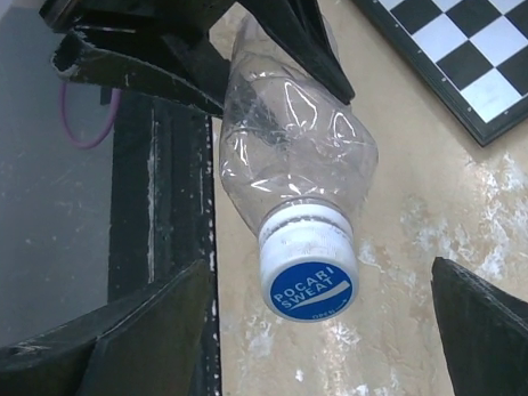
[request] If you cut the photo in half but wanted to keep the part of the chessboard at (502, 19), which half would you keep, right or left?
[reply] Right.
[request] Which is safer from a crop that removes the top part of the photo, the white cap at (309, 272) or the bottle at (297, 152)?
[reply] The white cap.
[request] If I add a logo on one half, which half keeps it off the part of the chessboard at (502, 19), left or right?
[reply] Left.
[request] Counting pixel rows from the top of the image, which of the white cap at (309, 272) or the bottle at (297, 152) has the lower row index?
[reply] The bottle.
